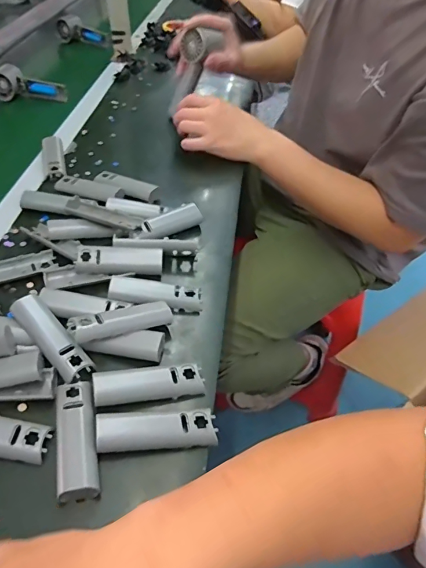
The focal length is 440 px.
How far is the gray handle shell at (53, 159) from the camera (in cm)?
70.8
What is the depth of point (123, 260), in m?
0.514
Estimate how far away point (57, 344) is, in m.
0.420
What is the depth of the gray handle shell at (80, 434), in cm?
37.4
